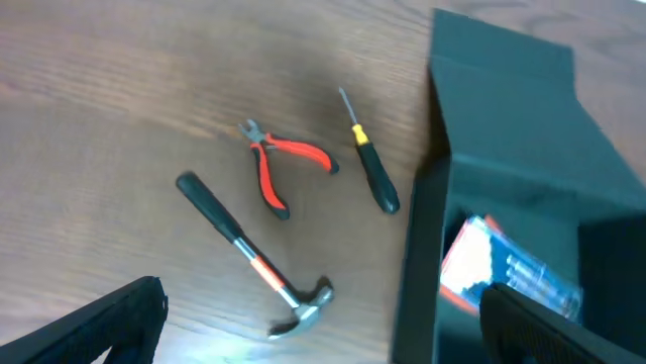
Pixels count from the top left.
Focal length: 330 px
Judging by the camera image, is 'the gripper is not to the right of the screwdriver @ (385, 192)' true or false?

true

Mirror the photo across its vertical centre line. From the hammer @ (196, 191), which way is the screwdriver @ (385, 192) now, left or right?

left

